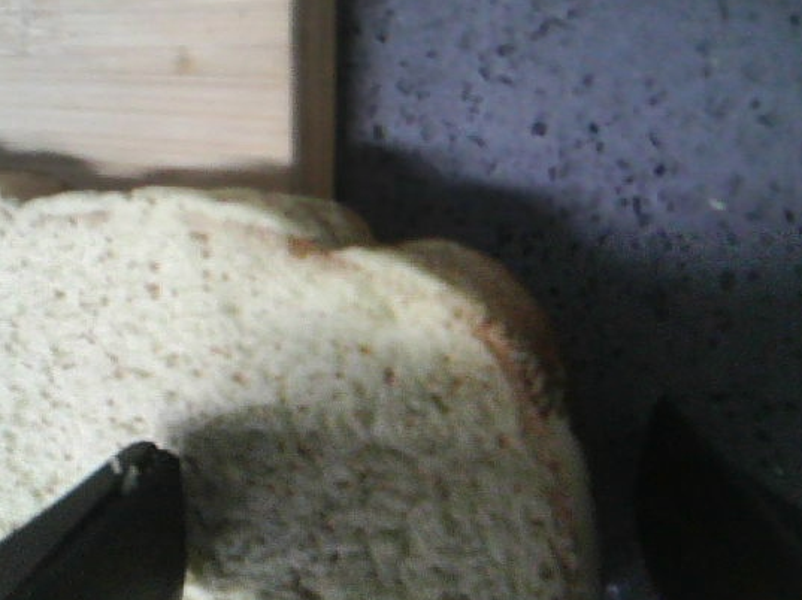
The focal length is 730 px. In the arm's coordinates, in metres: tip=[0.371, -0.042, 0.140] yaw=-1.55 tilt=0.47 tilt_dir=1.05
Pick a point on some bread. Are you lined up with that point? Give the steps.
Bread: pixel (353, 394)
Going straight down, the gripper lands at: (408, 490)
Offset right in the picture ≈ -0.007 m
Offset up in the picture ≈ 0.016 m
Picture right, in the arm's axes = (cos(yaw), sin(yaw)) = (cos(-1.55), sin(-1.55)) = (0.021, -1.000)
Picture up, in the arm's axes = (-sin(yaw), cos(yaw)) = (1.000, 0.021)
Move = offset right × picture right + offset up × picture up = -0.007 × (0.021, -1.000) + 0.016 × (1.000, 0.021) = (0.016, 0.007) m
Target = tip + move = (0.371, -0.042) + (0.016, 0.007) = (0.387, -0.035) m
Length of the move = √(0.016² + 0.007²) = 0.017 m
Lined up (within 0.02 m)? 0.017 < 0.02, so yes
